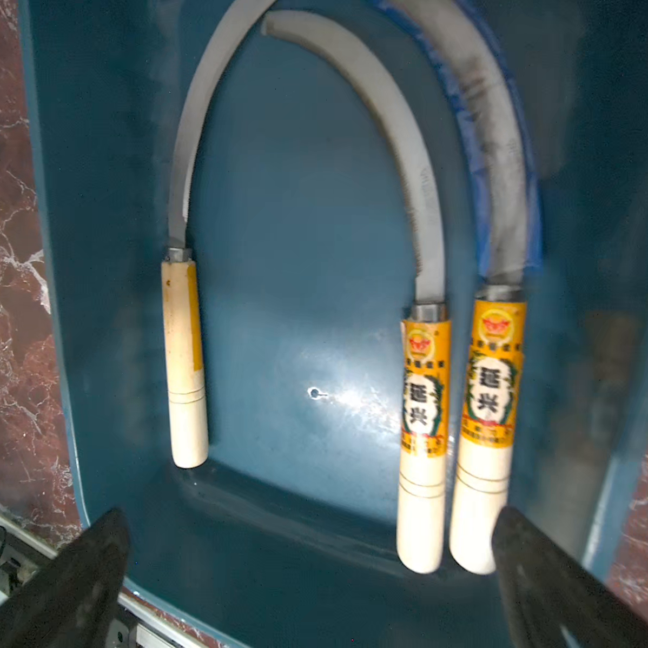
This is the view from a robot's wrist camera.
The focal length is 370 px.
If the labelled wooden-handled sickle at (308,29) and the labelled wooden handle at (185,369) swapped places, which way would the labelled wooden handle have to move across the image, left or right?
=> Right.
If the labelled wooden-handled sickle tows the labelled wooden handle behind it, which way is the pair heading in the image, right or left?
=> Right.
